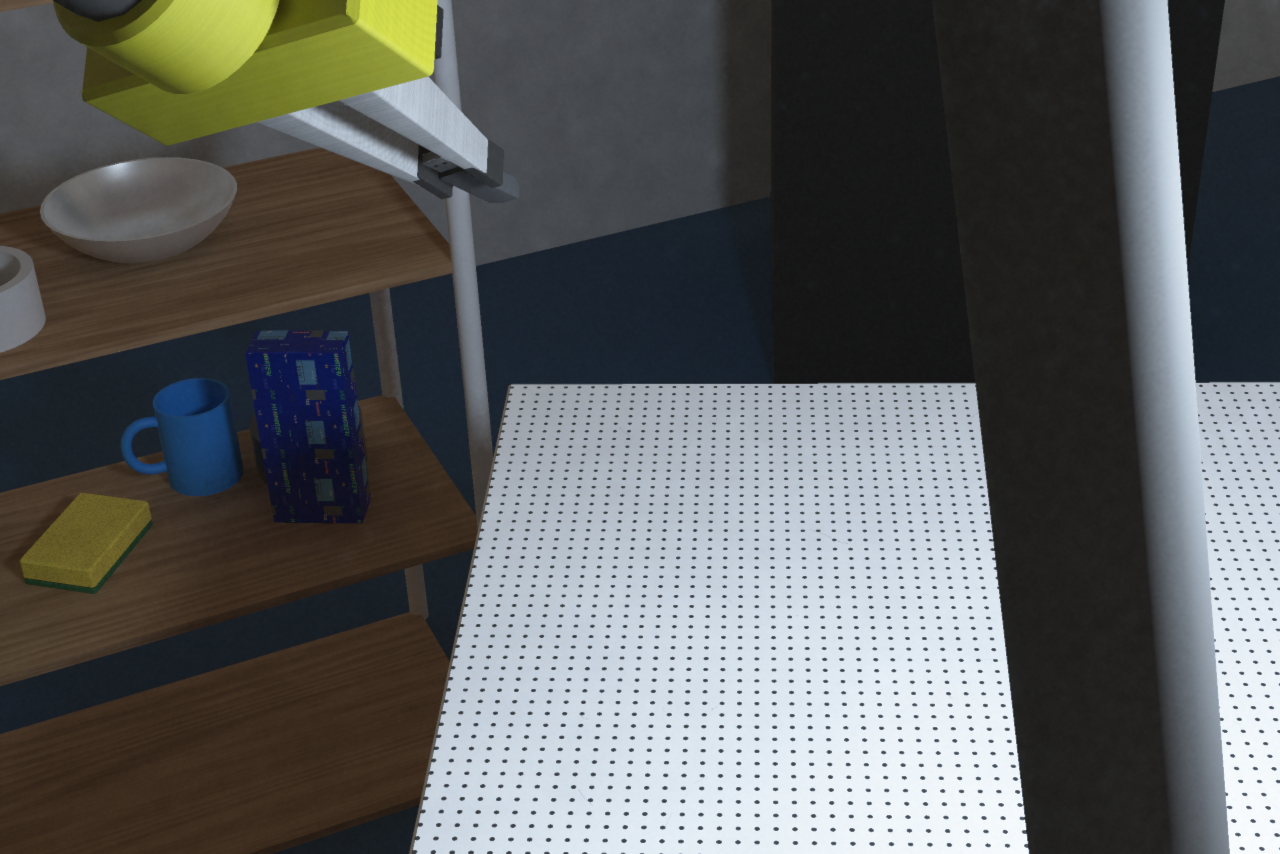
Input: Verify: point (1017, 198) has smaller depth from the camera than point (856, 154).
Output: Yes
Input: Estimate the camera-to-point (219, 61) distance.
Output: 0.67 m
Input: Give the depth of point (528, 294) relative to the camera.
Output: 2.67 m
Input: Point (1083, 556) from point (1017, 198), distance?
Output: 0.10 m
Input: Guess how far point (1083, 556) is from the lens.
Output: 0.48 m
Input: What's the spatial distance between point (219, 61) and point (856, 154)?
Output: 1.64 m
